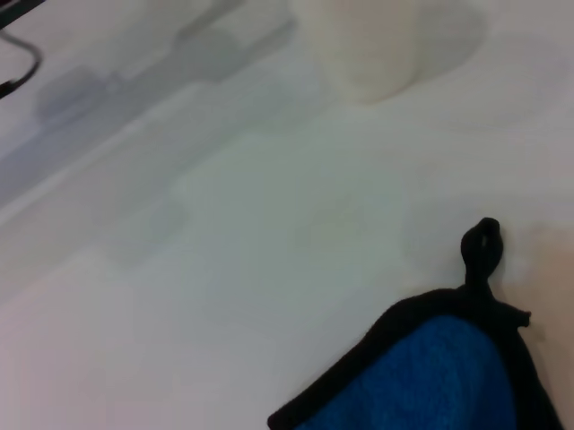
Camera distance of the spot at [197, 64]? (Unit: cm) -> 36.8 centimetres
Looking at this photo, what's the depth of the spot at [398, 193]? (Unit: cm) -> 24.6 centimetres
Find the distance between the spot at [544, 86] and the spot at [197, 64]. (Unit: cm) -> 21.8 centimetres
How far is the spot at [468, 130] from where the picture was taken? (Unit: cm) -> 25.2 centimetres
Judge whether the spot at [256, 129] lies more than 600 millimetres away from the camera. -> No
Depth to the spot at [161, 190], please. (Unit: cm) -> 30.5 centimetres
